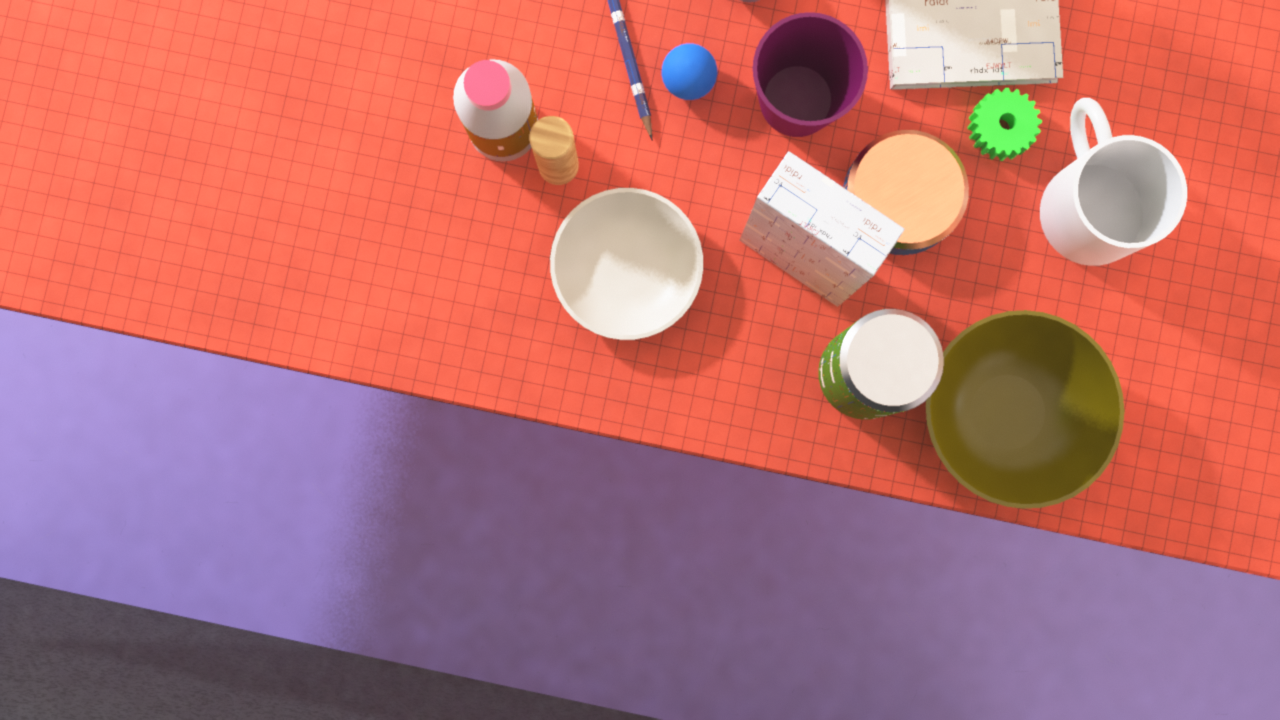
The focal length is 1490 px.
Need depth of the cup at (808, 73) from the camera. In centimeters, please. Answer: 108 centimeters
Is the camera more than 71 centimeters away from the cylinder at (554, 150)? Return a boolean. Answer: true
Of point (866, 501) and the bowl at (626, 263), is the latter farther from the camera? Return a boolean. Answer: false
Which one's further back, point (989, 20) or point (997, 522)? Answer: point (997, 522)
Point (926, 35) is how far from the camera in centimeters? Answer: 107 centimeters
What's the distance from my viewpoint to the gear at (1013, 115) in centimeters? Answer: 106 centimeters
